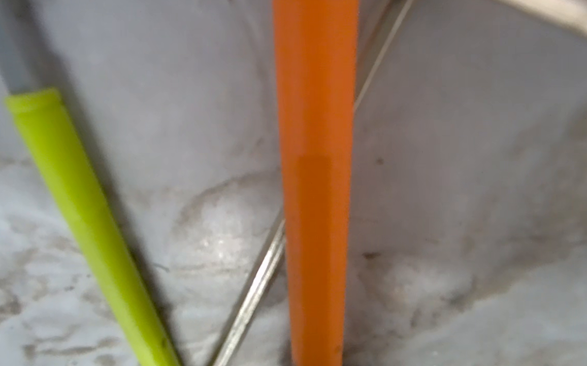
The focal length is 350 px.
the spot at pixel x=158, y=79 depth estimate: 0.066 meters
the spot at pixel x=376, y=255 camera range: 0.075 meters
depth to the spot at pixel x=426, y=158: 0.065 meters
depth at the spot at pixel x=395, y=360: 0.087 meters
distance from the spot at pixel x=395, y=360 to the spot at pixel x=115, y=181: 0.078 meters
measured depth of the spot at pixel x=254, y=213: 0.075 meters
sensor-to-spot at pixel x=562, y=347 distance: 0.078 meters
